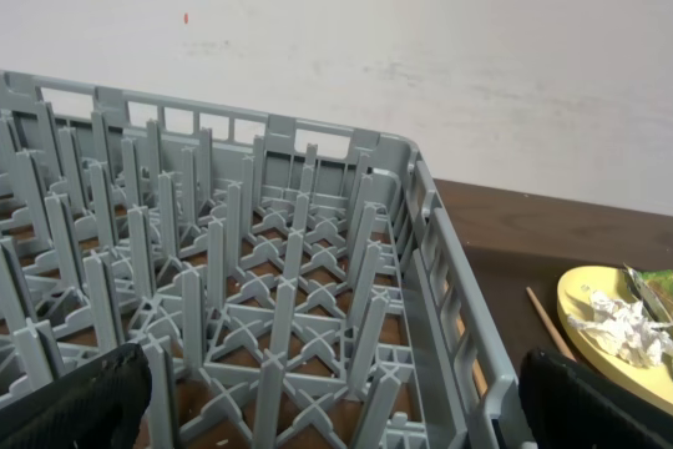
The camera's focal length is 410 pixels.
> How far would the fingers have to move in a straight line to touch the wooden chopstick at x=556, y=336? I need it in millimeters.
322
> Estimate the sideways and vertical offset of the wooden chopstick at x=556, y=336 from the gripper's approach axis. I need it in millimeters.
right by 194, down by 165
